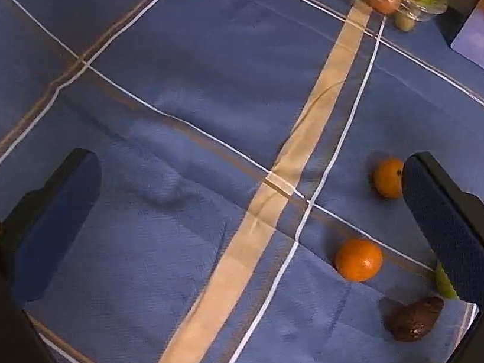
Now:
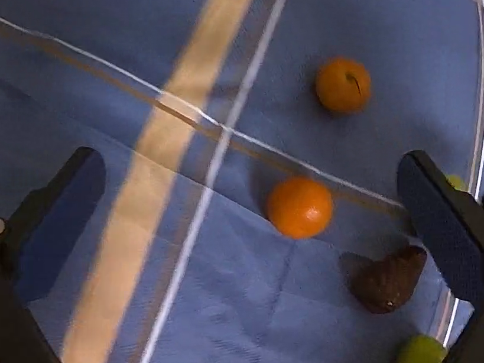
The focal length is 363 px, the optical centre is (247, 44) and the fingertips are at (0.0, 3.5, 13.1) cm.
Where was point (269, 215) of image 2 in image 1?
[336, 263]
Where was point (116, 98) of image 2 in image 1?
[234, 172]
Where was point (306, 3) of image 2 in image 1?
[369, 114]
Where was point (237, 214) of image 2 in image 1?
[313, 262]
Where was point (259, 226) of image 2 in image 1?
[327, 272]
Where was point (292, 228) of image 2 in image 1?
[351, 271]
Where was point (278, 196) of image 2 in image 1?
[344, 249]
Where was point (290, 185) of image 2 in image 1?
[353, 243]
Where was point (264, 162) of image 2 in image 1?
[334, 228]
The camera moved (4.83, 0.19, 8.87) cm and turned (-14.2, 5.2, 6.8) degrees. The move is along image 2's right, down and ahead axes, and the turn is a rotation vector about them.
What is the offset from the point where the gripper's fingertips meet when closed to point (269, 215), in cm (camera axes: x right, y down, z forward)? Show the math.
Match in image 1: (336, 263)
Lens distortion: too large to triangulate
Depth ≈ 18.0 cm
Right of the camera ≈ 1.2 cm
Down from the camera ≈ 9.2 cm
From the fingertips = (right, down, depth) − fingertips = (1.2, 9.2, 18.0) − (0.0, 3.5, 13.1) = (1.2, 5.7, 4.9) cm
Between the fingers? no
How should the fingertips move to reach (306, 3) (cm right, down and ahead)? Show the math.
Match in image 1: (369, 114)
Lens distortion: too large to triangulate
Depth ≈ 26.5 cm
Right of the camera = (x − centre x) × depth / focal length = (306 − 247) × 26.5 / 363 = 4.3 cm
Down from the camera = (y − centre y) × depth / focal length = (3 − 44) × 26.5 / 363 = -3.0 cm
From the fingertips = (right, down, depth) − fingertips = (4.3, -3.0, 26.5) − (0.0, 3.5, 13.1) = (4.3, -6.5, 13.4) cm
Between the fingers? no
